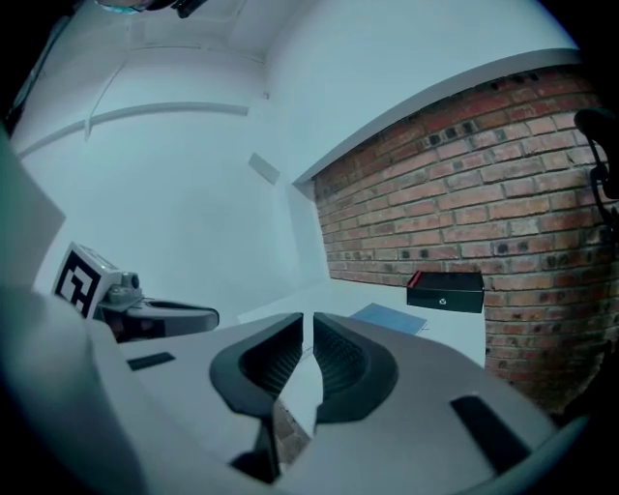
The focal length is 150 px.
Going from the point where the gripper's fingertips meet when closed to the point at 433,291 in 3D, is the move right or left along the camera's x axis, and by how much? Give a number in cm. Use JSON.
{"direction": "right", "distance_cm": 38.9}

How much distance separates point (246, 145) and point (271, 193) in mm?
399

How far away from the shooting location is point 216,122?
756mm

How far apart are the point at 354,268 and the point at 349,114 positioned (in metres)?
0.739

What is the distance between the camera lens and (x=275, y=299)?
0.890m

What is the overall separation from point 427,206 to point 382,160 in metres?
0.277

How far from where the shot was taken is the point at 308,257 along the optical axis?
905 mm

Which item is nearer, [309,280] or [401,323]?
[401,323]

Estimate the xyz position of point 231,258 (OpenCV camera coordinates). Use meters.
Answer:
(-0.445, 0.085, 0.787)

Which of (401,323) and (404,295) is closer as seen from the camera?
(401,323)

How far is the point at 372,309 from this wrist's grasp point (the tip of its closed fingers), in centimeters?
46.6

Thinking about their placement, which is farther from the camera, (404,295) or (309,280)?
(309,280)

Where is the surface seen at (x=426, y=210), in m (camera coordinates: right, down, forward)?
(0.441, -0.127, 0.456)

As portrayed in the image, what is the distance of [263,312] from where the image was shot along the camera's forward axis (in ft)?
2.017

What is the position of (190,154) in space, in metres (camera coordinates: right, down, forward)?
(-0.733, -0.556, 0.671)

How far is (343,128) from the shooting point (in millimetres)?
508

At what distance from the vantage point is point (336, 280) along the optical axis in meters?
0.879

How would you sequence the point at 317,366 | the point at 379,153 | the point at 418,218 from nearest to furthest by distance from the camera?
the point at 317,366
the point at 418,218
the point at 379,153

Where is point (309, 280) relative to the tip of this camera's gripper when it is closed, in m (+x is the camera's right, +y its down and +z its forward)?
(0.009, 0.177, 0.785)

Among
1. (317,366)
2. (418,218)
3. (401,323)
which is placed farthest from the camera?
(418,218)

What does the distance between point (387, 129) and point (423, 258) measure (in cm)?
56.8

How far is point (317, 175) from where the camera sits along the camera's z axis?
0.901 meters

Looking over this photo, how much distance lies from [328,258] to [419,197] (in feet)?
2.055

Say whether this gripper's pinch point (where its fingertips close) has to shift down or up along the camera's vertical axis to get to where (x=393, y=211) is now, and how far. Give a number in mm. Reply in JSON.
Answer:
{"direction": "up", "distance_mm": 193}

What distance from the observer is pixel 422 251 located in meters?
0.491

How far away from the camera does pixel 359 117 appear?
0.441m

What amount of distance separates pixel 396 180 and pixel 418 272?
1.260 feet
